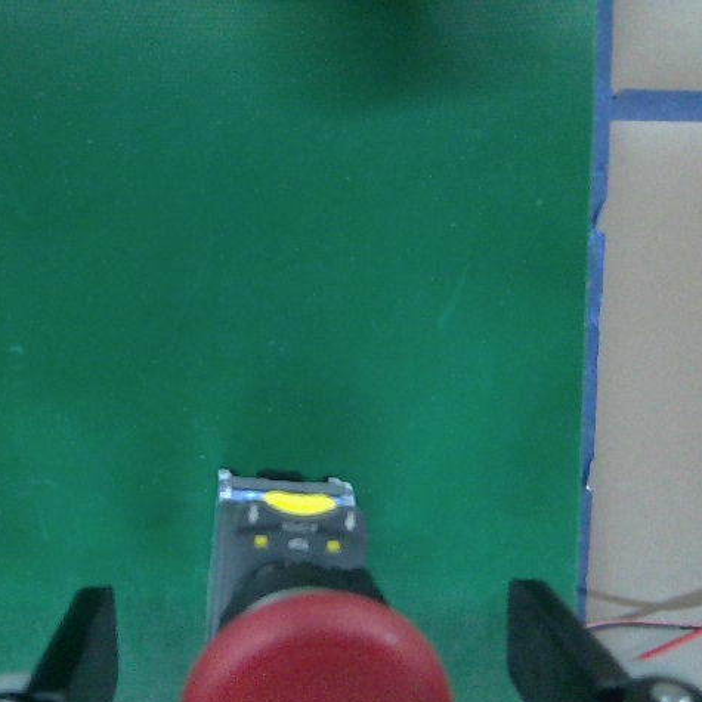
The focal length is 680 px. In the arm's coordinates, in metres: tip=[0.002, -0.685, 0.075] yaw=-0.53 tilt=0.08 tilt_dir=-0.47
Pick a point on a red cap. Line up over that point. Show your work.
Red cap: at (311, 661)
Where the gripper would land: (309, 607)
Offset right in the image ≈ -0.006 m
Offset up in the image ≈ 0.009 m (measured parallel to the ground, though from here the point appears below the landing spot)
Image right, in the arm's axes = (cos(yaw), sin(yaw)) = (cos(-0.53), sin(-0.53)) = (0.863, -0.506)
Image up, in the arm's axes = (-sin(yaw), cos(yaw)) = (0.506, 0.863)
Move = offset right × image right + offset up × image up = -0.006 × (0.863, -0.506) + 0.009 × (0.506, 0.863) = (-0.001, 0.011) m
Target = tip + move = (0.002, -0.685) + (-0.001, 0.011) = (0.001, -0.674) m
Length of the move = √((-0.001)² + 0.011²) = 0.011 m
Lined up before moving (within 0.02 m)? 0.011 < 0.02, so yes
